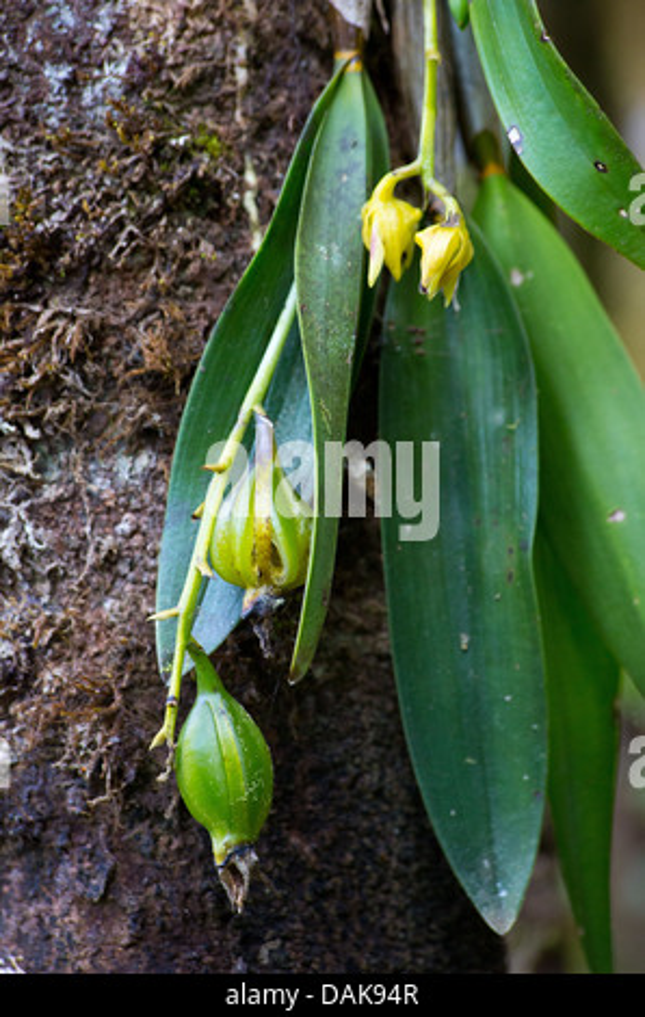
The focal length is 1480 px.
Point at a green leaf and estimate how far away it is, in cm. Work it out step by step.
Position in the image: (466, 578)
Edges: (472, 234), (498, 929)
Size in the image = √((498 - 472)² + (929 - 234)²) = 695 px
Physical size ≈ 14.9 cm
Depth = focal length · physical size / size in the image = 1480 · 14.9 / 695 = 31.7 cm
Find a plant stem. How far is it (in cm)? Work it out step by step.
Position in the image: (211, 513)
Edges: (150, 747), (293, 284)
Size in the image = √((293 - 150)² + (747 - 284)²) = 485 px
Physical size ≈ 9.2 cm
Depth = focal length · physical size / size in the image = 1480 · 9.2 / 485 = 28.1 cm
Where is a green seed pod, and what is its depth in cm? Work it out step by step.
Position in the image: (224, 777)
Edges: (193, 643), (241, 909)
Size in the image = √((241 - 193)² + (909 - 643)²) = 270 px
Physical size ≈ 5.0 cm
Depth = focal length · physical size / size in the image = 1480 · 5.0 / 270 = 27.4 cm
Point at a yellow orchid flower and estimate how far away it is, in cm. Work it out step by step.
Position in the image: (388, 230)
Edges: (390, 174), (395, 278)
Size in the image = √((395 - 390)² + (278 - 174)²) = 104 px
Physical size ≈ 2.0 cm
Depth = focal length · physical size / size in the image = 1480 · 2.0 / 104 = 28.5 cm
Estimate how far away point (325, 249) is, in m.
0.299
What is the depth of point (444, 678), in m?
0.316
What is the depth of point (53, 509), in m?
0.316
